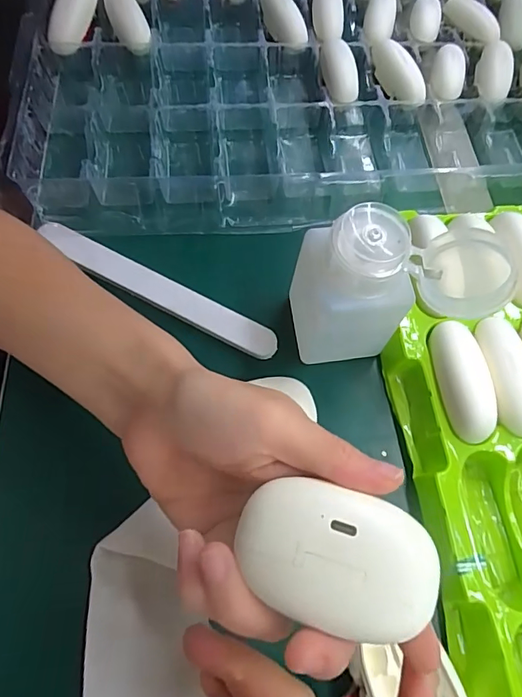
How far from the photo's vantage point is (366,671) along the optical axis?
0.730ft

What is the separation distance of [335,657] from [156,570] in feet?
0.39

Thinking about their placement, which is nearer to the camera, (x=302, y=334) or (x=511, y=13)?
(x=302, y=334)

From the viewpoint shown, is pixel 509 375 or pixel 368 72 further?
pixel 368 72

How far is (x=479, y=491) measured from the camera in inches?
10.49

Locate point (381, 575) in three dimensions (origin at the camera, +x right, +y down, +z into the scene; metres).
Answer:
(0.039, 0.071, 0.157)

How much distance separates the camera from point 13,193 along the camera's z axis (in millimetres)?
318

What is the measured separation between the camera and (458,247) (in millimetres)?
211

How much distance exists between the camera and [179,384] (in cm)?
19.4

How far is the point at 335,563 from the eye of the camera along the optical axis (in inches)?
6.23

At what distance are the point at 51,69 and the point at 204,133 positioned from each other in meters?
0.13

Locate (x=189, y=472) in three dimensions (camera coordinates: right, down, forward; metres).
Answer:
(-0.028, 0.048, 0.200)

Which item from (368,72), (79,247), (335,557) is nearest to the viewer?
(335,557)

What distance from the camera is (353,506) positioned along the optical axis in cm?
16.5

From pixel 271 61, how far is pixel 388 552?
38.6 cm

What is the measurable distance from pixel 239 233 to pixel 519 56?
1.022ft

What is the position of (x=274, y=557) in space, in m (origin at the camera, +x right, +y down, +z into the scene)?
(0.005, 0.067, 0.163)

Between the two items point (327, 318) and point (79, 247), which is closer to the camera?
point (327, 318)

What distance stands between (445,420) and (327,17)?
0.39 metres

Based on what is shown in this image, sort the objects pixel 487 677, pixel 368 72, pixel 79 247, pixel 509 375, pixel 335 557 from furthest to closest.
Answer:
pixel 368 72 → pixel 79 247 → pixel 509 375 → pixel 487 677 → pixel 335 557

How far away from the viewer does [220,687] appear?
0.21 meters

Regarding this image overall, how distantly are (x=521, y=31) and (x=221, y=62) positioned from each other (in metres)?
0.27

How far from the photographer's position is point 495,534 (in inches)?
10.21
